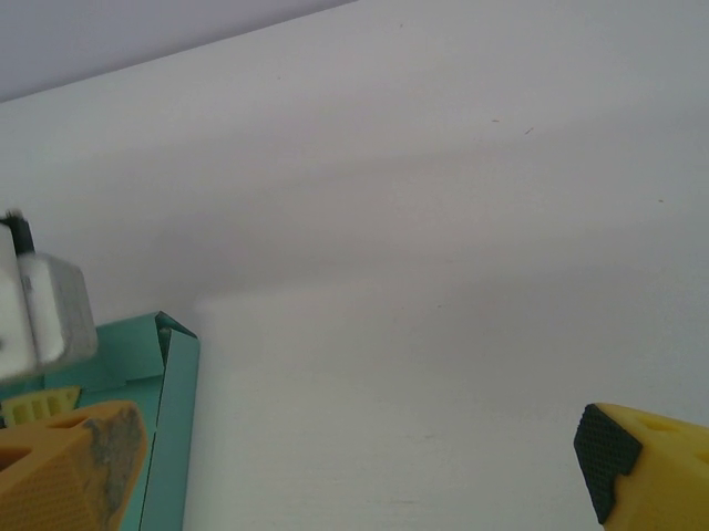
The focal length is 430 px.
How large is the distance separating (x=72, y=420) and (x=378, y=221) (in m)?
0.259

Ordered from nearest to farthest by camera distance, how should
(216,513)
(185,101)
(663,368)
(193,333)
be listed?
(663,368) < (216,513) < (193,333) < (185,101)

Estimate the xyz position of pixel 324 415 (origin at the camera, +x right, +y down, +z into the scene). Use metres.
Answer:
(-0.020, 0.092, 0.263)

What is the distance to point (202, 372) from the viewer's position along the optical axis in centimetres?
30.2

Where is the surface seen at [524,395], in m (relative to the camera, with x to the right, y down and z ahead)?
(0.092, 0.072, 0.237)

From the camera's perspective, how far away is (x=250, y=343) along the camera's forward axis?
0.992 feet

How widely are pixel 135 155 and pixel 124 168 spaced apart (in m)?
0.019

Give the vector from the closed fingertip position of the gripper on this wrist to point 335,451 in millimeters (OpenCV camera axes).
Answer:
(-14, 73, 157)

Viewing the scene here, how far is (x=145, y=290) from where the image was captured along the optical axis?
357 millimetres

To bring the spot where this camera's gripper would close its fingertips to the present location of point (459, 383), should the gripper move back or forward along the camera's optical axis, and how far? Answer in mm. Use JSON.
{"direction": "forward", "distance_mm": 156}

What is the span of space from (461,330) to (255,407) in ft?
0.459

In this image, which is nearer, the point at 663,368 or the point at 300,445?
the point at 663,368

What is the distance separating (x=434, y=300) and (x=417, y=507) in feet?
0.391

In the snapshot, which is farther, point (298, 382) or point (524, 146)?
point (524, 146)

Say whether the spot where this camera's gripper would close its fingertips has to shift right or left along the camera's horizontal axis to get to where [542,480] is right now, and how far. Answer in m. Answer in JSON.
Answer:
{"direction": "right", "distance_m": 0.092}

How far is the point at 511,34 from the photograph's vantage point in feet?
1.265

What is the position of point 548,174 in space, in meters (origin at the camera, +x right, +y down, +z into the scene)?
(0.135, -0.064, 0.302)

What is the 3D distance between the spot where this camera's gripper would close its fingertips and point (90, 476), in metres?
0.052

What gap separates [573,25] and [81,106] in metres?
0.567

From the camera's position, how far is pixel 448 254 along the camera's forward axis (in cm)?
29.3

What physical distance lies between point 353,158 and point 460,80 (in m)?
0.118

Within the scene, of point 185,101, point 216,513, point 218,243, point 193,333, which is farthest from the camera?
point 185,101

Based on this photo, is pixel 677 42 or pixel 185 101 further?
pixel 185 101

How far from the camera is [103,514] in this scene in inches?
3.23

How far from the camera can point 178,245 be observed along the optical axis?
1.218 feet

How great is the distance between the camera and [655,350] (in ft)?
0.754

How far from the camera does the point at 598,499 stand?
0.087 meters
